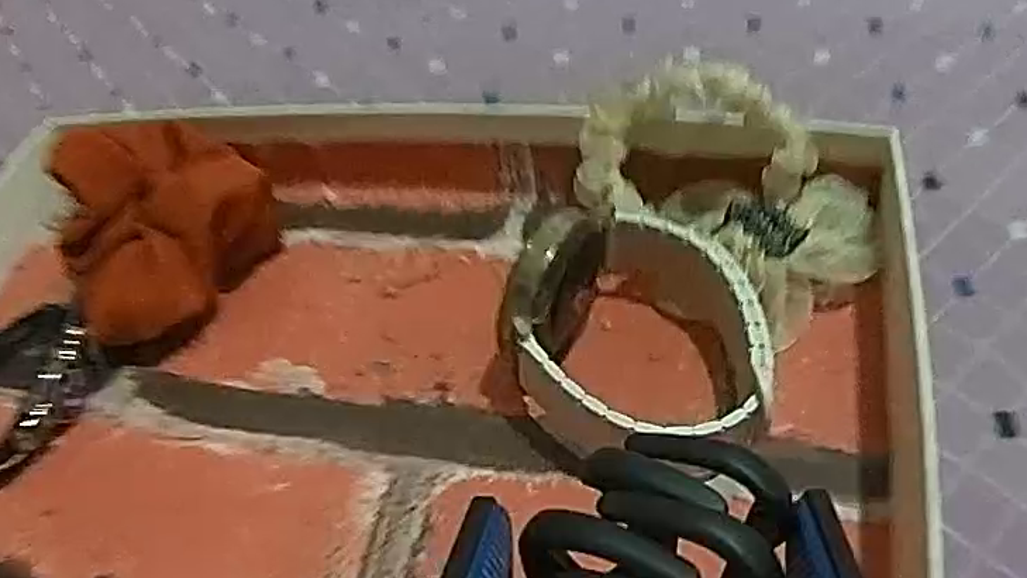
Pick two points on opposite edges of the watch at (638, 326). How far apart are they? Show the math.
Real size ≈ 6.5 cm
Opposite edges: (502, 337), (764, 316)
Size in the image = √((764 − 502)² + (337 − 316)²) = 263 px
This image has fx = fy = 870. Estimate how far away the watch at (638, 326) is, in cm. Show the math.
Distance = focal length × real size ÷ size in the image = 870 × 6.5 ÷ 263 = 21.5 cm
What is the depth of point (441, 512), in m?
0.209
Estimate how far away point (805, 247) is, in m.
0.246
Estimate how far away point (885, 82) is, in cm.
33.0
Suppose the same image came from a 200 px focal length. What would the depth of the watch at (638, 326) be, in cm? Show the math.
Distance = focal length × real size ÷ size in the image = 200 × 6.5 ÷ 263 = 4.9 cm
